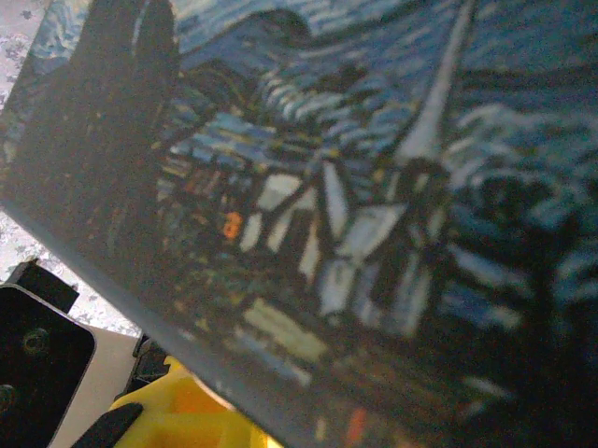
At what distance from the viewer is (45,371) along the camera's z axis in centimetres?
12.0

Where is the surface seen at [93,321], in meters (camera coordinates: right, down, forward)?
(-0.346, 0.163, 0.606)

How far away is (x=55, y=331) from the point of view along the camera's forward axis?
126 millimetres

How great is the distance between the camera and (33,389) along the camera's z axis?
0.12m

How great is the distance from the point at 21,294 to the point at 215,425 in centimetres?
9.9

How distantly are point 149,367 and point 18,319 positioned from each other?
0.04m

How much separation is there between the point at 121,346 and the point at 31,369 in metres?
0.04

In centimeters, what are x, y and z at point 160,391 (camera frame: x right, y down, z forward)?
(-2.6, 3.1, 6.6)

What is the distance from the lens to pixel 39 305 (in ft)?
0.41

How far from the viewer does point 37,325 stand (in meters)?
0.12

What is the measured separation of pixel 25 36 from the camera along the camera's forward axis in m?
0.53

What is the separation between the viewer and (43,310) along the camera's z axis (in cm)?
12.4

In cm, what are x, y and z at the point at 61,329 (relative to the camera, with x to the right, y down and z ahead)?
(-8.5, 3.7, 12.8)

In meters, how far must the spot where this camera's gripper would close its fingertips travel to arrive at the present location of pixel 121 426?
0.05

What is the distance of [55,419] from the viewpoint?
0.393ft

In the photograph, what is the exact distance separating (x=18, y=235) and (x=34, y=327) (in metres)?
0.53

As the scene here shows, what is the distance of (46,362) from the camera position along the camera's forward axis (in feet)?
0.40
